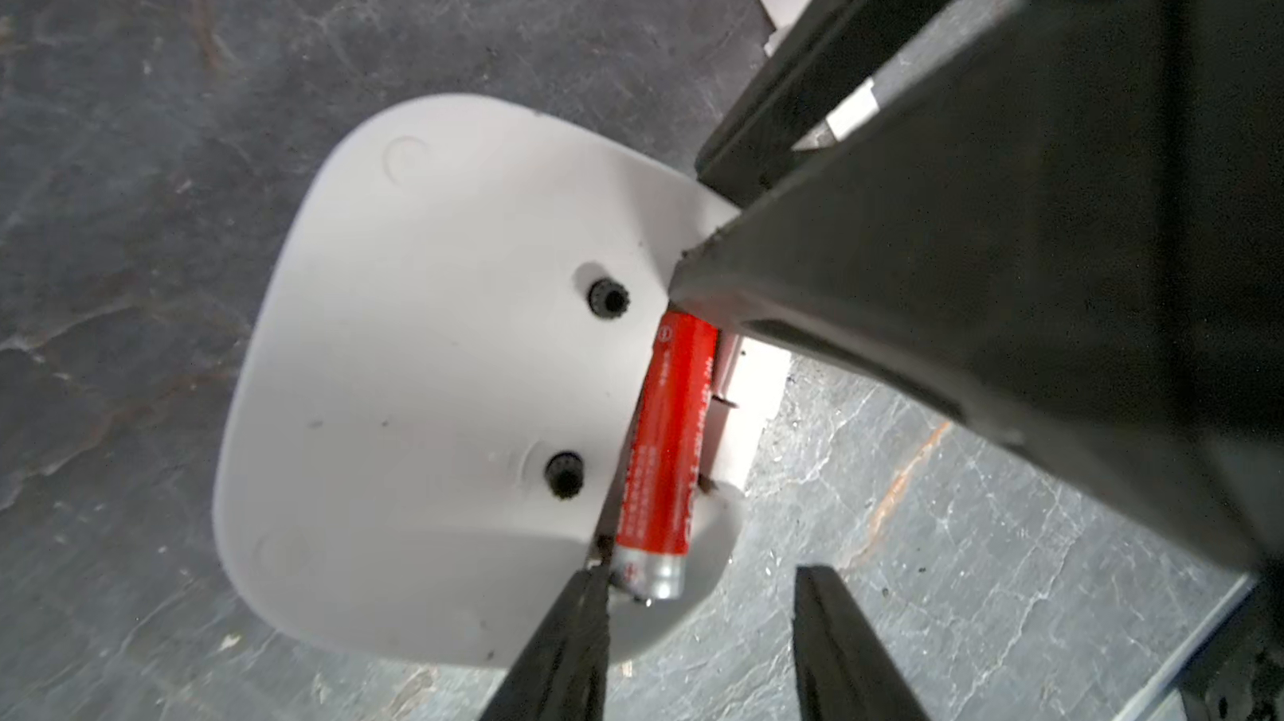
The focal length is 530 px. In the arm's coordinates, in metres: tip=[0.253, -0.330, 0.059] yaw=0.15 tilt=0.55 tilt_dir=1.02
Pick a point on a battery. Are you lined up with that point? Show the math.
Battery: at (666, 442)
Spot straight below the gripper: (682, 595)
Error right in the picture ~ -0.003 m
Error up in the picture ~ 0.028 m
Picture right, in the arm's axes = (cos(yaw), sin(yaw)) = (cos(0.15), sin(0.15)) = (0.989, 0.149)
Picture up, in the arm's axes = (-sin(yaw), cos(yaw)) = (-0.149, 0.989)
Move = error right * picture right + error up * picture up = -0.003 * (0.989, 0.149) + 0.028 * (-0.149, 0.989) = (-0.007, 0.027) m
Target = tip + move = (0.253, -0.330) + (-0.007, 0.027) = (0.246, -0.303) m
Distance to move = sqrt((-0.007)**2 + 0.027**2) = 0.028 m
Lined up (within 0.02 m)? 0.028 >= 0.02, so no
